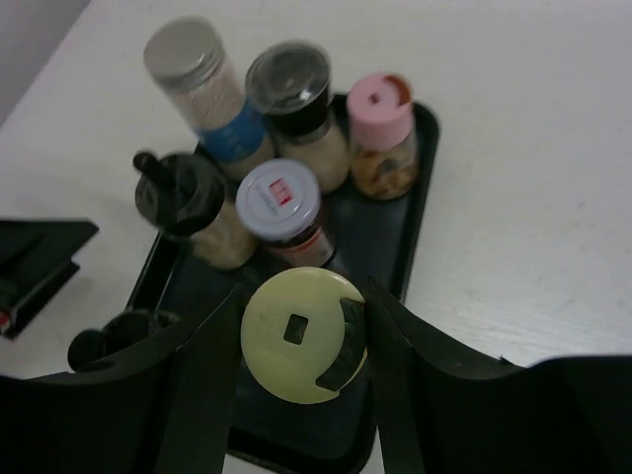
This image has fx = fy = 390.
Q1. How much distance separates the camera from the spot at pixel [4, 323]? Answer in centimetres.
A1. Somewhere near 25.4 cm.

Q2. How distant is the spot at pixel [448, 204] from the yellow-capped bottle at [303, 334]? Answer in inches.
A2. About 10.5 in apart.

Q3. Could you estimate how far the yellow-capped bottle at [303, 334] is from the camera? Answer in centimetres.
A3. It's roughly 13.4 cm from the lens.

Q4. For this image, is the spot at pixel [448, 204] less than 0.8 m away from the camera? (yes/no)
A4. Yes.

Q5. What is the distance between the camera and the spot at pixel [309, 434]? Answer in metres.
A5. The spot at pixel [309, 434] sits about 0.309 m away.

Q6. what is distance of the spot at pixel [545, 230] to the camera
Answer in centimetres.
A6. The depth is 33.4 cm.

